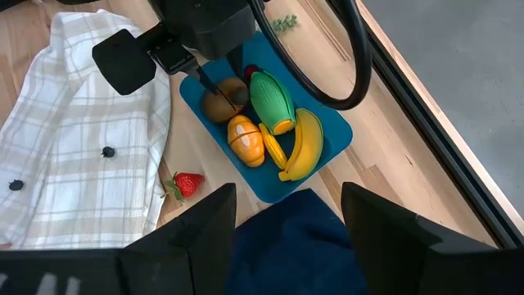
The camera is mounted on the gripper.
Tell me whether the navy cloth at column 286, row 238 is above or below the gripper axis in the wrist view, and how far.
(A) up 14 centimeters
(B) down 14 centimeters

(B) down 14 centimeters

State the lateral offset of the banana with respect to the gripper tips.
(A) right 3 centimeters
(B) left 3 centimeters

(A) right 3 centimeters

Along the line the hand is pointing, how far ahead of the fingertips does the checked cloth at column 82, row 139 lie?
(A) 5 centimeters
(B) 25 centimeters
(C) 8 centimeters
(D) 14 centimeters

(B) 25 centimeters

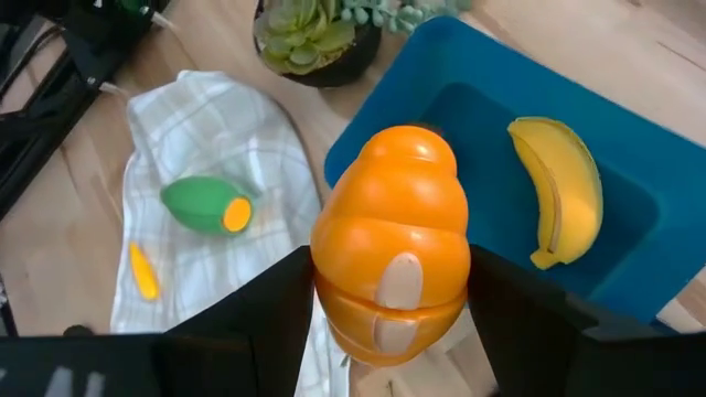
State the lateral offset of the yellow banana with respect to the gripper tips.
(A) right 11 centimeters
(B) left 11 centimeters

(A) right 11 centimeters

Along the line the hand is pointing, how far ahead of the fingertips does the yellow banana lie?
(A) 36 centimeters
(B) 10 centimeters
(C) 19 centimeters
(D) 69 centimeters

(B) 10 centimeters

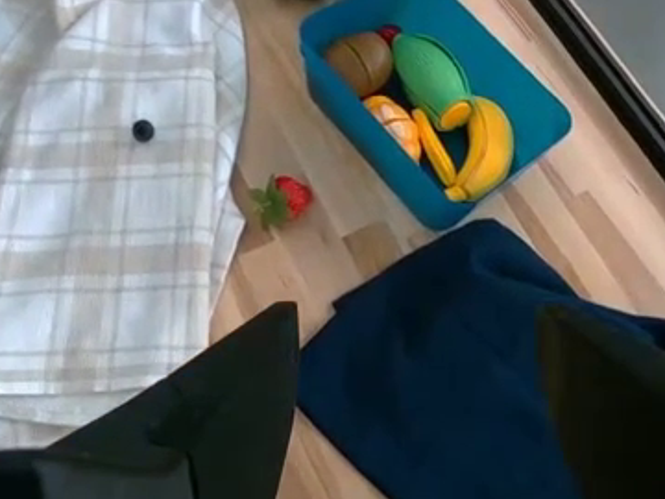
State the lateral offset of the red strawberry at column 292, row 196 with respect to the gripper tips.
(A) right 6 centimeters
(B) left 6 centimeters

(B) left 6 centimeters

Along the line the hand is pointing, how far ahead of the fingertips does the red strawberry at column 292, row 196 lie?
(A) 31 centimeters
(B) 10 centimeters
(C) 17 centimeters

(A) 31 centimeters

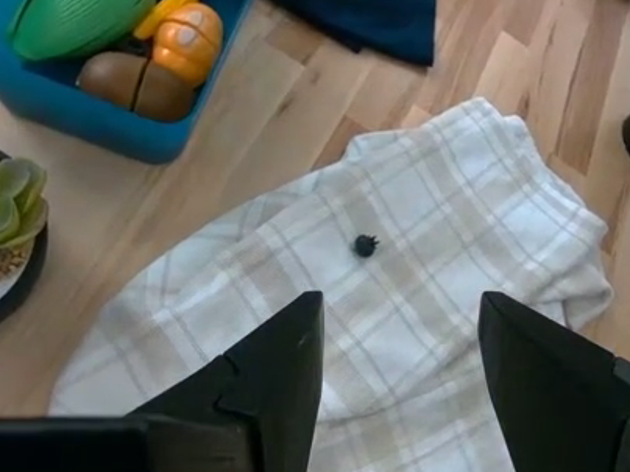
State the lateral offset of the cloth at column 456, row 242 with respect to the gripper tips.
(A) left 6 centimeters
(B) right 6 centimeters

(B) right 6 centimeters

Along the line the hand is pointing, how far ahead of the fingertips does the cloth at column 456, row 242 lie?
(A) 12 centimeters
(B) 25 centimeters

(B) 25 centimeters

